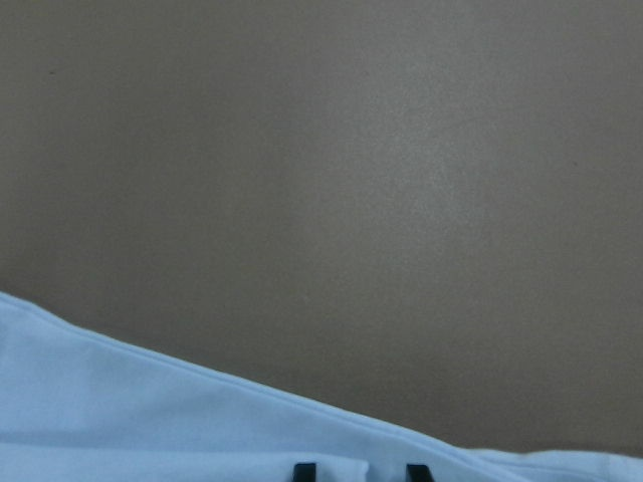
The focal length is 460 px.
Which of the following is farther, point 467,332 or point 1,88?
point 1,88

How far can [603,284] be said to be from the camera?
0.200m

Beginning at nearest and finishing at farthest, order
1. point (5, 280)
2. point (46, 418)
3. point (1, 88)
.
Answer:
1. point (46, 418)
2. point (5, 280)
3. point (1, 88)

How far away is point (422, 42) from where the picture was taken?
236mm

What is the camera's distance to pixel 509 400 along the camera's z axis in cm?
18.4

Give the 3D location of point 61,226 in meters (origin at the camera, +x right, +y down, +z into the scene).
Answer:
(-0.113, -0.006, 0.201)

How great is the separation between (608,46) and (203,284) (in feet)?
0.767

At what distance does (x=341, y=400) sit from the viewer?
0.182m

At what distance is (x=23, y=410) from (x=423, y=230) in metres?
0.172

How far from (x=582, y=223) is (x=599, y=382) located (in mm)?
68

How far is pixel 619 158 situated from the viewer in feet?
0.717

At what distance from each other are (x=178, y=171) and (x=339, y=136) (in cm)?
7.6

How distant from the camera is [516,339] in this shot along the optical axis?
0.191 metres

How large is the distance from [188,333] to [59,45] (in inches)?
6.29

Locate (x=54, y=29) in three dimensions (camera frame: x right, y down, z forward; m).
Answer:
(-0.135, -0.105, 0.232)

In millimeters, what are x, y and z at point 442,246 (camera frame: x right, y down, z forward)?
(52, 3, 203)

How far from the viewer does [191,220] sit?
0.668 ft

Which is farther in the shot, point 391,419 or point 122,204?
point 122,204

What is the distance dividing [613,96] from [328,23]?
147 mm

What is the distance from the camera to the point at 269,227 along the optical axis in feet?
0.668

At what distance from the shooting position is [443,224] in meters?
0.206

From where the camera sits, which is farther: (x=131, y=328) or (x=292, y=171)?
(x=292, y=171)

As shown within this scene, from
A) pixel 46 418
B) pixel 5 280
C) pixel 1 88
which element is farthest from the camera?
pixel 1 88
